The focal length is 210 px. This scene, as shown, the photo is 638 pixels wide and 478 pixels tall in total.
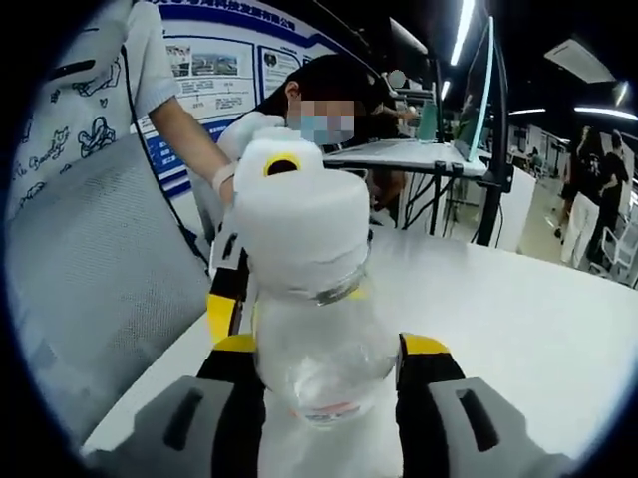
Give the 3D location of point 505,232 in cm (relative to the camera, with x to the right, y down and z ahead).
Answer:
(144.5, -9.0, 126.2)

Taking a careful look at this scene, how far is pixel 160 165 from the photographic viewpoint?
0.884 m

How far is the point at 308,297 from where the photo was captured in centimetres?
6.2

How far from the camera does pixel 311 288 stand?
2.37 inches

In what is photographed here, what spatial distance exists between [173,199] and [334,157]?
3.943 feet

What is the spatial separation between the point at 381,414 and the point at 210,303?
0.161m

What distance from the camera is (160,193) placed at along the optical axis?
0.653ft

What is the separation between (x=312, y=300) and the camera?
6.2 centimetres

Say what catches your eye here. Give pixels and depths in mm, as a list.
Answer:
- bottle [319,339]: 64 mm
- stand [428,123]: 930 mm

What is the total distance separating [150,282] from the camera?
0.618 feet

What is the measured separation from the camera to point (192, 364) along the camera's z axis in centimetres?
16.5

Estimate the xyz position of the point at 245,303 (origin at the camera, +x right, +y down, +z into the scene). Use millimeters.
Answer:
(-105, 76, 248)

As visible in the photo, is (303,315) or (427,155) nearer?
(303,315)

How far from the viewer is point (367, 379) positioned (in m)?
0.070

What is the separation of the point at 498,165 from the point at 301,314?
443 mm

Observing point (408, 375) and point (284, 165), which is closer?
point (408, 375)

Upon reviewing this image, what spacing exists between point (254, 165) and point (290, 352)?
131 millimetres
